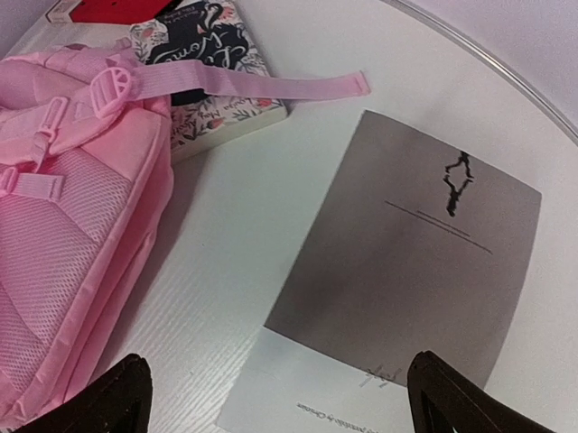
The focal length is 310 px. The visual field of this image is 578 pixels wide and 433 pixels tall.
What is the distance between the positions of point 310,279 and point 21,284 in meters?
0.234

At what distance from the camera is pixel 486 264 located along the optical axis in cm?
23.0

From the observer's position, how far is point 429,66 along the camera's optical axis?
11.18 inches

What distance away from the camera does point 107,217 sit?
191 millimetres

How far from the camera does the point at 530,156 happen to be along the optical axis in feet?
0.820

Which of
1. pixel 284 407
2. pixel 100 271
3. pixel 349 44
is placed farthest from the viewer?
pixel 349 44

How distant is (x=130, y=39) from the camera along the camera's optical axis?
0.298 metres

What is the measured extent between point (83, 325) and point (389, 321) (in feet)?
0.778

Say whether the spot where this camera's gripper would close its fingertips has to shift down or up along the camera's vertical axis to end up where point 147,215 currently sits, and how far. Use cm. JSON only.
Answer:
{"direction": "up", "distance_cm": 5.3}

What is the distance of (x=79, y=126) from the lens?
0.199m

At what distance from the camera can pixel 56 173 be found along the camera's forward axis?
0.202 m

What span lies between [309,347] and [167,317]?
12.4cm

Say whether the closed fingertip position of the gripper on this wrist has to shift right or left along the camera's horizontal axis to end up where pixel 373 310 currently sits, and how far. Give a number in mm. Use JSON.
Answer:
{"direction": "right", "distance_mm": 71}

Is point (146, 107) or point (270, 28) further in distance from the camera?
point (270, 28)

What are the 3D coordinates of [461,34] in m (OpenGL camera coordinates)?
(0.228, 0.232, -0.303)

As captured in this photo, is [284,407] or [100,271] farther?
[284,407]

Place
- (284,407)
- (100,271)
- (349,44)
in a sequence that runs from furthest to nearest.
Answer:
(349,44)
(284,407)
(100,271)

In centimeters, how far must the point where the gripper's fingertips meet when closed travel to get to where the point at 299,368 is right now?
15.4

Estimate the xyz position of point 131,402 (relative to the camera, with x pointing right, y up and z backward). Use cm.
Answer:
(-4.6, -5.7, -7.6)

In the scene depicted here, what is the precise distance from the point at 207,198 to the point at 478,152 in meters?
0.261

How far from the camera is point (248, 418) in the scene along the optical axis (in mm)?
224

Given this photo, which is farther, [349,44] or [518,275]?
[349,44]

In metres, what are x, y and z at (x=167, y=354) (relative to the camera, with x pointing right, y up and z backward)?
(-0.101, -0.121, -0.242)

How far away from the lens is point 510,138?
25.7 centimetres

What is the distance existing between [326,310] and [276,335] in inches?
1.75

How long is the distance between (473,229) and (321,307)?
0.150m

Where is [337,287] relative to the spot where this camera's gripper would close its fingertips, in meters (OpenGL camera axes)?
(0.042, -0.005, -0.148)
